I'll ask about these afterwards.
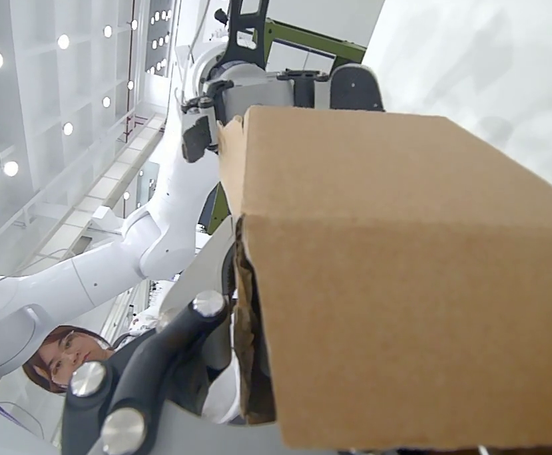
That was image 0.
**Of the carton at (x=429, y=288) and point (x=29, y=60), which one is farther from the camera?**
point (x=29, y=60)

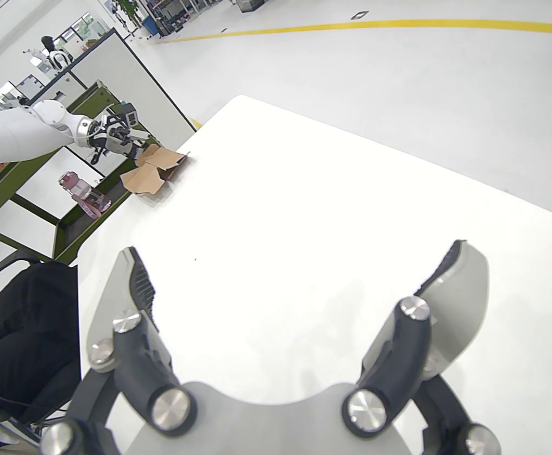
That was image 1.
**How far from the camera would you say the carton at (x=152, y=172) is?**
approximately 60.5cm

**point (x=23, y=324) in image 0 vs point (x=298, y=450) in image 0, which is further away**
point (x=23, y=324) in image 0

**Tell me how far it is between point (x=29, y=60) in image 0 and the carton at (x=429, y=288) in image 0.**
approximately 551.7cm

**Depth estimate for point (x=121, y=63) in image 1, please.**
approximately 126.3cm

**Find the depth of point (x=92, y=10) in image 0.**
approximately 451.7cm

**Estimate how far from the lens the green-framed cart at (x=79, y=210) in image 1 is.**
approximately 104.3cm

